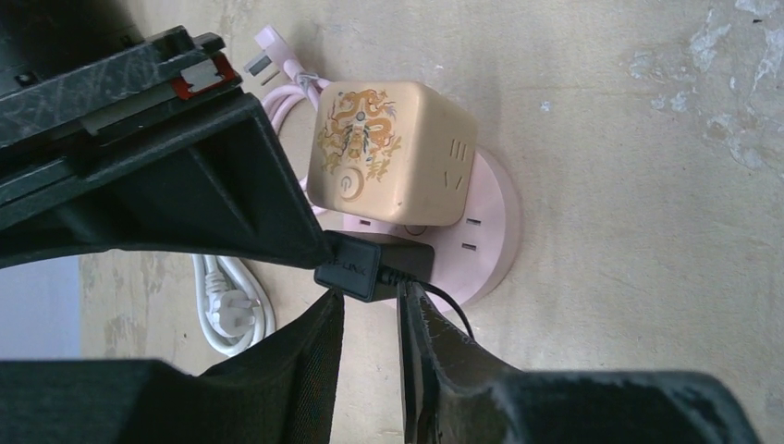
In this photo, which way must the black adapter plug travel vertically to reach the cream cube adapter: up or down?

Up.

Sideways direction to move the gripper toward the round pink power strip?

Right.

Determine whether a 4.4 cm forward translation of the gripper moves the fingertips beyond the point level with the black adapter plug.

Yes.

Relative to where the round pink power strip is in the frame, is the cream cube adapter up or down?

Up.

